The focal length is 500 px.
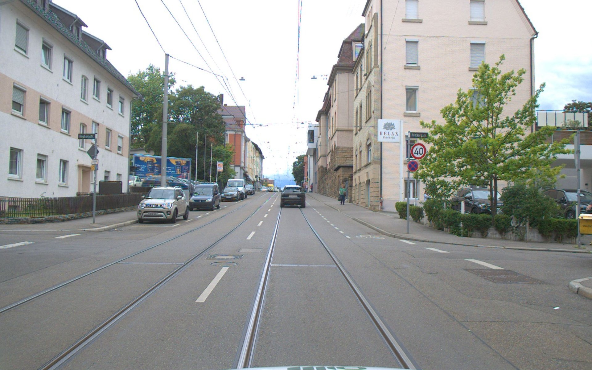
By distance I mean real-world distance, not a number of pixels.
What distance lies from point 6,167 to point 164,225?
26.4ft

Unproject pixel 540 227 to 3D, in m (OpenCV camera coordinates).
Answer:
(8.82, 1.59, 18.36)

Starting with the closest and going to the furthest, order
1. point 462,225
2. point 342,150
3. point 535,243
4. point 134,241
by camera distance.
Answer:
point 134,241 < point 535,243 < point 462,225 < point 342,150

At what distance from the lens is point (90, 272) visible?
29.1 feet

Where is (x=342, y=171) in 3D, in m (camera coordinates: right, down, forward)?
(4.58, -1.07, 55.33)

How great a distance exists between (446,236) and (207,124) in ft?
193

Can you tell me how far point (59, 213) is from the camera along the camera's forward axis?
19499 mm

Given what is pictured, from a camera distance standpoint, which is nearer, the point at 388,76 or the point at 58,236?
the point at 58,236

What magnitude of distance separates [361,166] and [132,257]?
32427 millimetres

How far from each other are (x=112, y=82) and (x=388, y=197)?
2151 centimetres

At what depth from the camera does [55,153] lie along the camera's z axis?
2741 cm

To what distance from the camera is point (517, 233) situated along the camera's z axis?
1833 cm

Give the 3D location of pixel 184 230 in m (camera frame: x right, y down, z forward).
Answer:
(-4.25, 1.70, 18.19)

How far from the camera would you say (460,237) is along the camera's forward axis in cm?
1756

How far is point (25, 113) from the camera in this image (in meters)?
24.4

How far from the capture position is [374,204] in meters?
34.8

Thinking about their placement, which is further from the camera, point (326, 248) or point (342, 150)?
point (342, 150)

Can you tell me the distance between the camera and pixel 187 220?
80.1 ft

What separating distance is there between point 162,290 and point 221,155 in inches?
2499

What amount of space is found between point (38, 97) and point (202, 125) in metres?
46.6

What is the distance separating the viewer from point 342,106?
200 feet

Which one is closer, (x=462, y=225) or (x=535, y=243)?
(x=535, y=243)

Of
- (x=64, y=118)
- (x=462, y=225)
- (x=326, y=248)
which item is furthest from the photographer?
(x=64, y=118)
